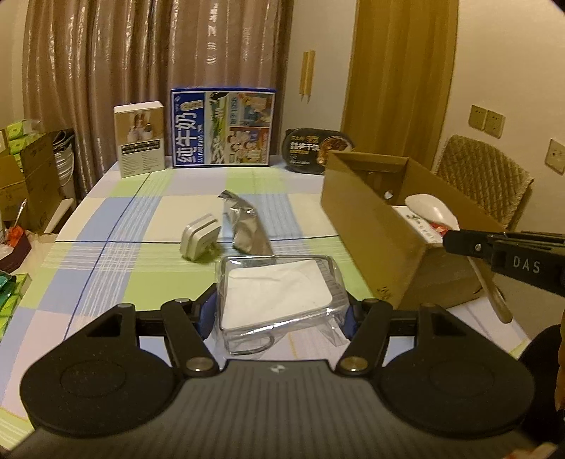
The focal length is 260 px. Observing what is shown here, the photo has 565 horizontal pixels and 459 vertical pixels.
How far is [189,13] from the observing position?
1.082m

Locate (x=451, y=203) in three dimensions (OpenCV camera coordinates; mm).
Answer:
(328, -40, 422)

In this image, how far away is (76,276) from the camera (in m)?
0.313

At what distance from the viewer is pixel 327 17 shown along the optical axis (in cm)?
80.1

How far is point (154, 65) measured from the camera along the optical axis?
3.773ft

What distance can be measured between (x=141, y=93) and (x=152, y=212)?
1.139 m

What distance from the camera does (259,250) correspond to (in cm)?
37.7

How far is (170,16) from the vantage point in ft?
3.446

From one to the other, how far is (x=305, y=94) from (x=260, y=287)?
1154 millimetres

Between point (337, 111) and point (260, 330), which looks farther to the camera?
point (337, 111)

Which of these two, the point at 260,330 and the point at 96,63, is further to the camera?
the point at 96,63

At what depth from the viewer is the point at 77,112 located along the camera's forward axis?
1.129 meters

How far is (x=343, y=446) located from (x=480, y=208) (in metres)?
0.460

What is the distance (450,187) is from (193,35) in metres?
1.512

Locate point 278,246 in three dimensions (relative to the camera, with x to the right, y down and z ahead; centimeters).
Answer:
(0.1, 3.7, 44.1)

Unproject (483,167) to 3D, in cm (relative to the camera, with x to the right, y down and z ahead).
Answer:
(71.5, -19.8, 69.7)

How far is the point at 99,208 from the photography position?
477 mm

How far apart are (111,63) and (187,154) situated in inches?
43.86

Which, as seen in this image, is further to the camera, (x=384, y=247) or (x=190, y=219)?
(x=190, y=219)

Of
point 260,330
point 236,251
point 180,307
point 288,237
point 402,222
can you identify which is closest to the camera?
point 180,307

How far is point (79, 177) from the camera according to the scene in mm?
1314

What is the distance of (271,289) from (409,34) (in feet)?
3.327

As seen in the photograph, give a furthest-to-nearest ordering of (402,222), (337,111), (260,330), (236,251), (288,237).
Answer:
(337,111)
(288,237)
(236,251)
(402,222)
(260,330)
